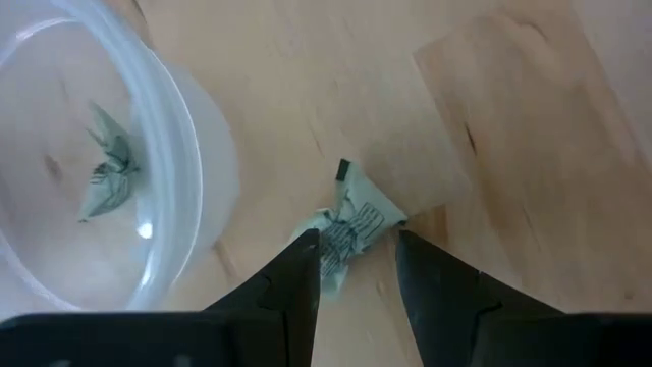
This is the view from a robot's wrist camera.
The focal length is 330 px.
Give the two-axis move, ignoring depth, that centers the gripper on the single packet at <347, 226>. Use centimetres. Tell me briefly.
=> 0.4 centimeters to the left and 0.5 centimeters up, roughly.
For this image, determine the depth of the single packet at <347, 226>. Use centimetres. Tell me briefly.
=> It's about 11.0 centimeters away.
